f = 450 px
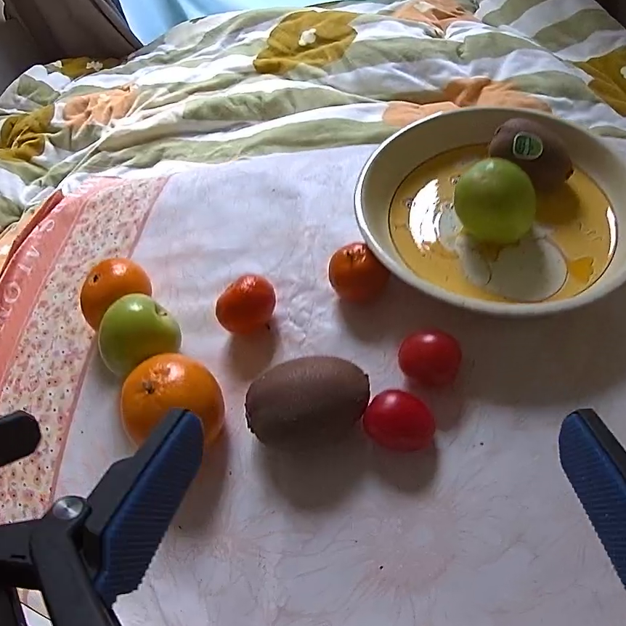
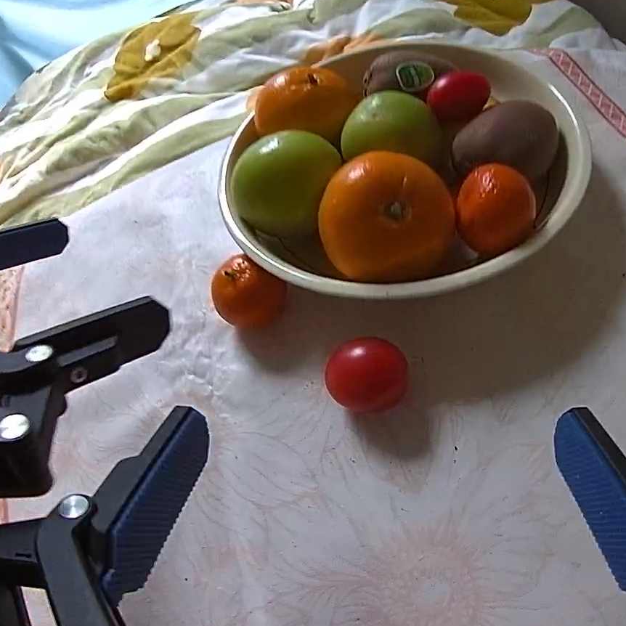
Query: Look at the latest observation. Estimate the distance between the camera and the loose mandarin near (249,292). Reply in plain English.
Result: About 195 mm.
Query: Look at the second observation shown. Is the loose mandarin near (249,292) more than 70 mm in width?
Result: no
